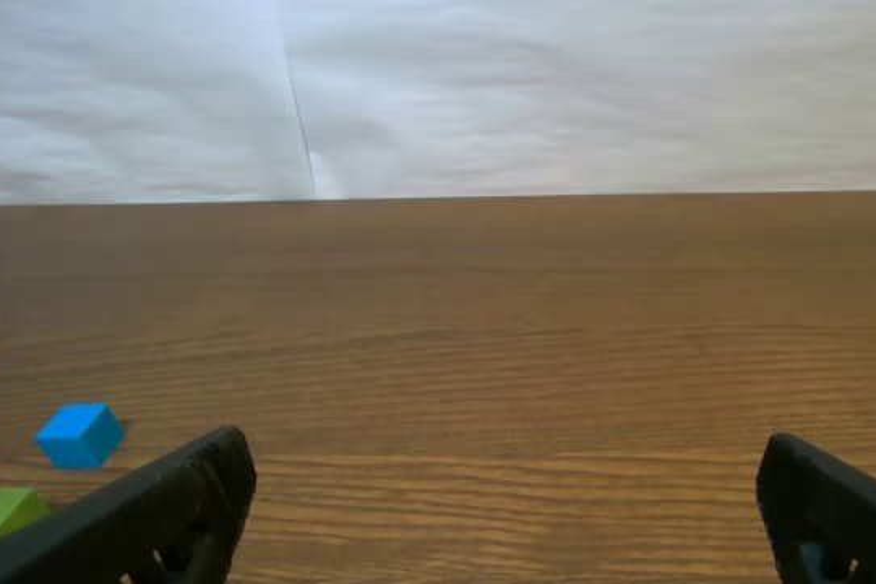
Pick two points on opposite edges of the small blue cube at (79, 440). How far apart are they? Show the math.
True span ~ 3.7 cm
Edges: (79, 404), (79, 468)
Span in the image = 468 - 404 = 64 px
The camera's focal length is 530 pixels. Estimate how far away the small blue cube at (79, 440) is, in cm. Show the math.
Depth = focal length * true span / span in the image = 530 * 3.7 / 64 = 30.6 cm
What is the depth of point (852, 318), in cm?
40.7
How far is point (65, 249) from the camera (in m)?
0.55
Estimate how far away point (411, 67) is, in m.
0.55
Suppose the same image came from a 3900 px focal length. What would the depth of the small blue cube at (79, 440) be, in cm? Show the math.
Depth = focal length * true span / span in the image = 3900 * 3.7 / 64 = 225.5 cm
